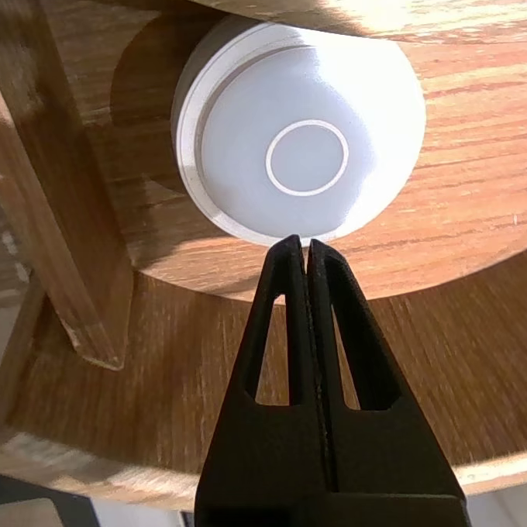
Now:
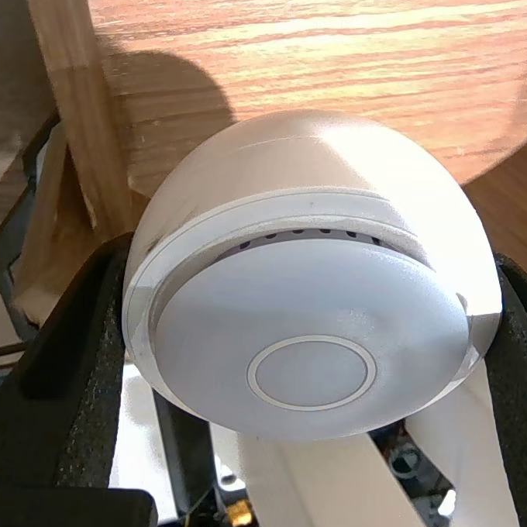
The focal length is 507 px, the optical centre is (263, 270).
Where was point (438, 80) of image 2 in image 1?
[487, 147]
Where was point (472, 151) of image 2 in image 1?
out of view
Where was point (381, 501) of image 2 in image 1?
out of view
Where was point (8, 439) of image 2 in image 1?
on the gripper
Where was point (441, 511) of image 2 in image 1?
out of view
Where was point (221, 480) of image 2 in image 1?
out of view
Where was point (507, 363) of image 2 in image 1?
on the gripper
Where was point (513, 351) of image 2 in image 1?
on the gripper
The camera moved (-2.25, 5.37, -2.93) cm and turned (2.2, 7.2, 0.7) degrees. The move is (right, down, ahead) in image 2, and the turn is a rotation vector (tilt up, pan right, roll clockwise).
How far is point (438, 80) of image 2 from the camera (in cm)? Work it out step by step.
In image 1: (487, 147)
Lens distortion: small
Corrected for the turn = (487, 147) rotated by (-2.2, -7.2, -0.7) degrees = (412, 170)
Shift in y = 170 - 80 = 90 px
Pixels from centre = 170 - 270 = -100 px
Depth = (focal length * move down - pixels from centre * move ahead) / shift = (507 * 5.37 - (-100) * (-2.93)) / 90 = (2722.59 - 293) / 90 = 2429.59 / 90 = 27.0 cm
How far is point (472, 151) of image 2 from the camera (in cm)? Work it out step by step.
In image 1: out of view, so can't triangulate
Depth by eye ~ 29.8 cm
